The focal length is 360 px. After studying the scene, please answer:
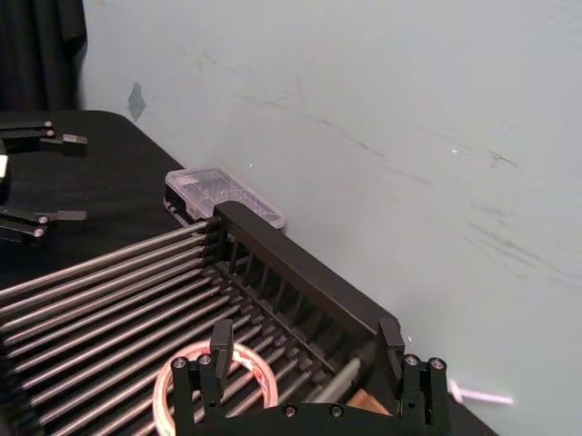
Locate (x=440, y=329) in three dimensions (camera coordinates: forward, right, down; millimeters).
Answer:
(355, 147, 106)

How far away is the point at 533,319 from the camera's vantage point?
0.966 feet

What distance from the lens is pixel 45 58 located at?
0.811 metres

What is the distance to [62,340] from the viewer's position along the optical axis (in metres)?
0.296

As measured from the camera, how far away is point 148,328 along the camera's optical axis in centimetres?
32.3

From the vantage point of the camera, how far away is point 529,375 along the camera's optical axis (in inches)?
12.04

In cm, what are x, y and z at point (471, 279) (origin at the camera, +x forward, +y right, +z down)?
(32.2, 16.1, 5.1)

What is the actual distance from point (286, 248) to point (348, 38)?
216 millimetres

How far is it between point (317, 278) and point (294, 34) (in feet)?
0.895

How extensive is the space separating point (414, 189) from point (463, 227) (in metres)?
0.056

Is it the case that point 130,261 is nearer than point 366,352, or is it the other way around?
point 366,352

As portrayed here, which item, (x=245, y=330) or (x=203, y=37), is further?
(x=203, y=37)

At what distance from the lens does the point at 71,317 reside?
0.969 feet

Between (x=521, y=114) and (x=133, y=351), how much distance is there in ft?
1.187

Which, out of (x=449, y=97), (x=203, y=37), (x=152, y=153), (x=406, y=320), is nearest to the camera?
(x=449, y=97)

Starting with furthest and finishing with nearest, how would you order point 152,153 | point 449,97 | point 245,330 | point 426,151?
1. point 152,153
2. point 245,330
3. point 426,151
4. point 449,97

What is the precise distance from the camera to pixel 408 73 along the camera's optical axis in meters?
0.320

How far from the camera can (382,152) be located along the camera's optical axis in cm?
35.6

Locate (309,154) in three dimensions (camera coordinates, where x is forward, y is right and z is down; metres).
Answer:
(0.423, 0.019, -0.081)

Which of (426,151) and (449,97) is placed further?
(426,151)

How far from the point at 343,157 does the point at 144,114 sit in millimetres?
487

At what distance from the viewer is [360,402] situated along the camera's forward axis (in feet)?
0.922

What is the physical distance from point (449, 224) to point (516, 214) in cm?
5.4
